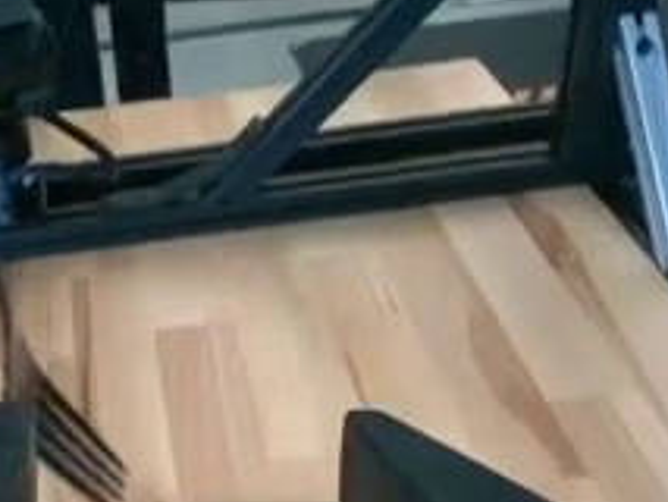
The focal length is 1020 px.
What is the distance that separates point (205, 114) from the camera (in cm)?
71.8

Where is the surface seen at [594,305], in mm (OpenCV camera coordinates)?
(130, 29, 568)

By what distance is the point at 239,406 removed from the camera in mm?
498

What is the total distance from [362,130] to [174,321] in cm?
20.4

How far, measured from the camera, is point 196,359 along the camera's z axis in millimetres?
524

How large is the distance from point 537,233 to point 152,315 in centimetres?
22.7

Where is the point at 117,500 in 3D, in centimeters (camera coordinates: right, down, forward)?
(-9.7, 11.2, 44.5)

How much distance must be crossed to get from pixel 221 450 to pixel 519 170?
10.87 inches

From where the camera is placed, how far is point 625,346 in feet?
1.781

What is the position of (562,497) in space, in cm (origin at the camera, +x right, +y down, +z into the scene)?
(9.4, 10.5, 46.2)

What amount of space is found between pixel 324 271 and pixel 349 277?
0.015m

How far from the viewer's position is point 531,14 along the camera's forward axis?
2771 mm

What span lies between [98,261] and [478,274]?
21.5cm

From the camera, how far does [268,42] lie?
2654 millimetres

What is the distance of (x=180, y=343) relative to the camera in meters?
0.533

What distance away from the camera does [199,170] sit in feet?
2.023

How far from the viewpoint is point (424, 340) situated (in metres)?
0.542
